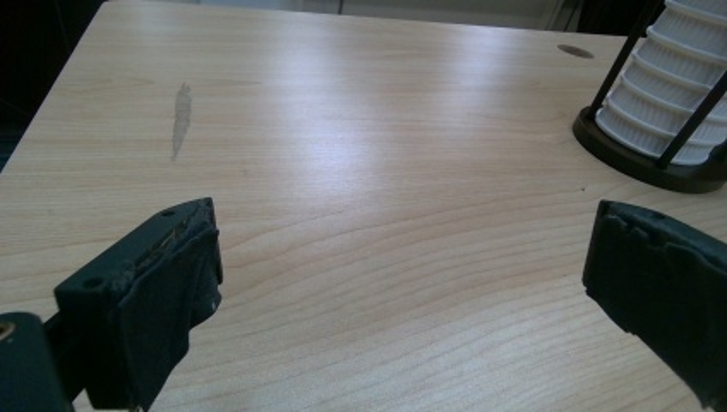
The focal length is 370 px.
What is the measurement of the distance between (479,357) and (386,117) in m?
0.178

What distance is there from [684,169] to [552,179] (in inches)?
3.86

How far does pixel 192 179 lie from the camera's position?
0.186 m

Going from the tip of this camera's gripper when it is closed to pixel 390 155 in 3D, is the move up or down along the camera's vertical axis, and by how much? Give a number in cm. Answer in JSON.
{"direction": "up", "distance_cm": 3.3}

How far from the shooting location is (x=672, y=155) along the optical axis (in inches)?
9.48

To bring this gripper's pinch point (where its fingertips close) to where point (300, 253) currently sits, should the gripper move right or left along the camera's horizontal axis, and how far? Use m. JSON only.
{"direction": "left", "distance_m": 0.037}

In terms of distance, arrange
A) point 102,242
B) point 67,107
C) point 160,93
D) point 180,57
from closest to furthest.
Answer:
point 102,242 < point 67,107 < point 160,93 < point 180,57

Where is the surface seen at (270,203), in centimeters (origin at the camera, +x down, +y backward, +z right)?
(-0.1, -18.1, -4.5)

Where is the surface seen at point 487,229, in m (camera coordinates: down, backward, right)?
(0.012, -0.191, 0.064)

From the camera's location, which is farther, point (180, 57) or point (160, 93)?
point (180, 57)

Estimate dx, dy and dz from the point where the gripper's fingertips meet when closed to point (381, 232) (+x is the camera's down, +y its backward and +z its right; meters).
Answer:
(0.011, -0.066, -0.001)

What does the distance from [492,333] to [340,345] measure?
0.060 m

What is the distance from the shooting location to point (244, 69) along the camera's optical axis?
0.956 feet

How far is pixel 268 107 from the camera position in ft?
0.824

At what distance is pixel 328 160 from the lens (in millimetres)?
216

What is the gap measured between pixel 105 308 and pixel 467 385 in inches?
4.49

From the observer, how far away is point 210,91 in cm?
25.6

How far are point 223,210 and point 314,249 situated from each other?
48 millimetres

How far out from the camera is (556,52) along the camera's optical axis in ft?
1.552

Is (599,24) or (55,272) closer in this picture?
(55,272)

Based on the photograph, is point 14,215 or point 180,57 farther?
point 180,57

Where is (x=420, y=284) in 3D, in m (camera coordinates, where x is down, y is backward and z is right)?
(0.033, -0.158, 0.024)

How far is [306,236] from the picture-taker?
0.554ft

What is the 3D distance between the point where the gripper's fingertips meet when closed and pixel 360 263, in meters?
0.056

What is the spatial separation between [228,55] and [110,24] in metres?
0.113

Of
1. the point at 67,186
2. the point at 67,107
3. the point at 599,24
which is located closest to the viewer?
the point at 67,186

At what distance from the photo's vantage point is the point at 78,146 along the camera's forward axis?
0.192 m
